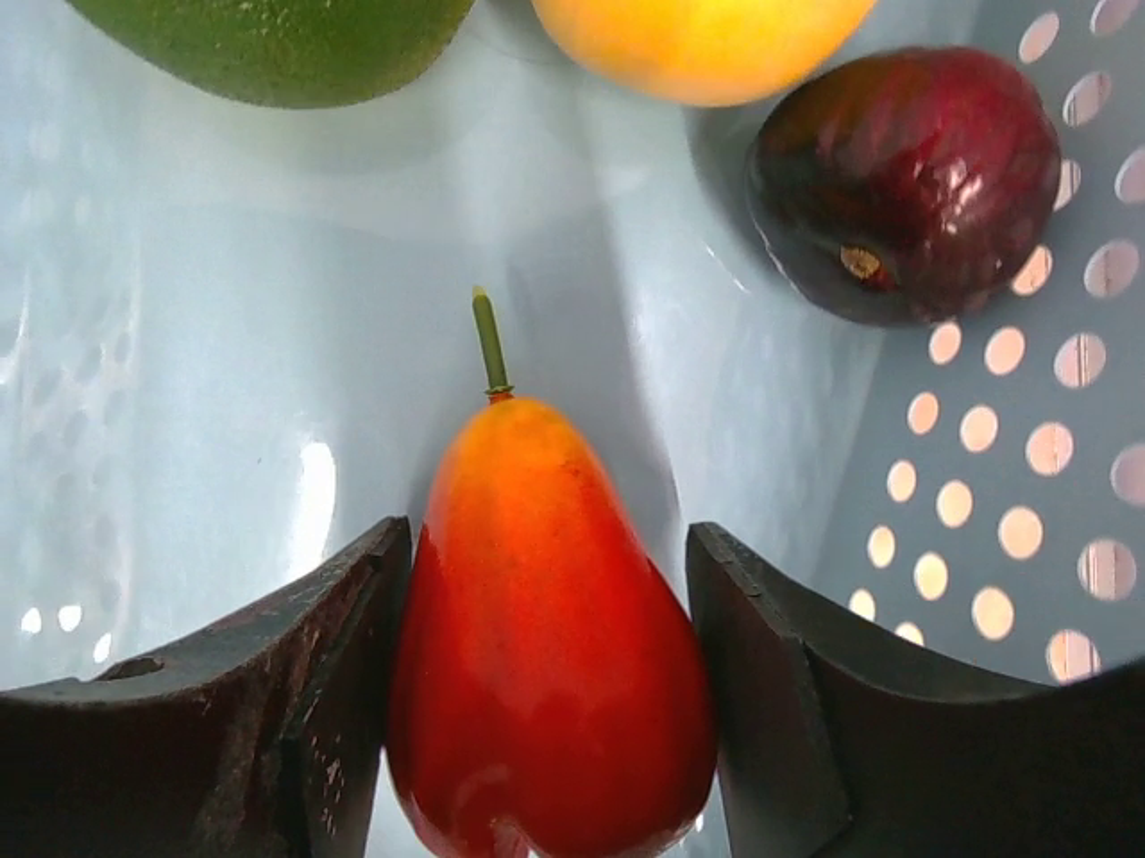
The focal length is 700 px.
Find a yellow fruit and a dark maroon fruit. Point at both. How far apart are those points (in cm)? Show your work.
Yellow fruit: at (693, 52), depth ≈ 10.1 cm
Dark maroon fruit: at (904, 170), depth ≈ 10.5 cm
Offset in the image plane ≈ 3.6 cm
Depth offset = 10.5 − 10.1 = 0.4 cm
Total distance = √(offset in the image plane² + depth offset²) = √(3.6² + 0.4²) = 3.6 cm
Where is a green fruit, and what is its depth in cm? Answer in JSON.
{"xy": [256, 52], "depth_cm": 9.7}
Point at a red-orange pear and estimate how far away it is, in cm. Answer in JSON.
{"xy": [550, 731], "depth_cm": 9.4}
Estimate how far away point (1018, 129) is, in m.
0.10
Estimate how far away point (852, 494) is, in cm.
16.1
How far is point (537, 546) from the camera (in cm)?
10.8
